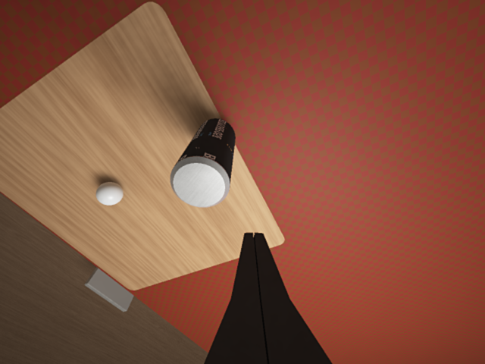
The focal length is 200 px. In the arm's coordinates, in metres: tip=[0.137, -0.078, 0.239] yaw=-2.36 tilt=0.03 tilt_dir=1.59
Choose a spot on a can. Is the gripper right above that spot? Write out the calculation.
Can: at (205, 165)
Going straight down, the gripper lands at: (248, 136)
Offset right in the image ≈ -0.038 m
Offset up in the image ≈ 0.020 m, after correcting for the viewing angle (in raw pixels, the point is below the landing spot)
Image right, in the arm's axes = (cos(yaw), sin(yaw)) = (cos(-2.36), sin(-2.36)) = (-0.710, -0.704)
Image up, in the arm's axes = (-sin(yaw), cos(yaw)) = (0.704, -0.710)
Move = offset right × image right + offset up × image up = -0.038 × (-0.710, -0.704) + 0.020 × (0.704, -0.710) = (0.041, 0.013) m
Target = tip + move = (0.137, -0.078) + (0.041, 0.013) = (0.178, -0.065) m
Distance to move = √(0.041² + 0.013²) = 0.043 m
Lined up (within 0.02 m)? 0.043 ≥ 0.02, so no
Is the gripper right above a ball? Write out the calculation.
Ball: at (109, 193)
Going straight down, the gripper lands at: (248, 136)
Offset right in the image ≈ -0.209 m
Offset up in the image ≈ -0.083 m
Image right, in the arm's axes = (cos(yaw), sin(yaw)) = (cos(-2.36), sin(-2.36)) = (-0.710, -0.704)
Image up, in the arm's axes = (-sin(yaw), cos(yaw)) = (0.704, -0.710)
Move = offset right × image right + offset up × image up = -0.209 × (-0.710, -0.704) + (-0.083) × (0.704, -0.710) = (0.090, 0.206) m
Target = tip + move = (0.137, -0.078) + (0.090, 0.206) = (0.227, 0.128) m
Distance to move = √(0.090² + 0.206²) = 0.225 m
Lined up (within 0.02 m)? 0.225 ≥ 0.02, so no
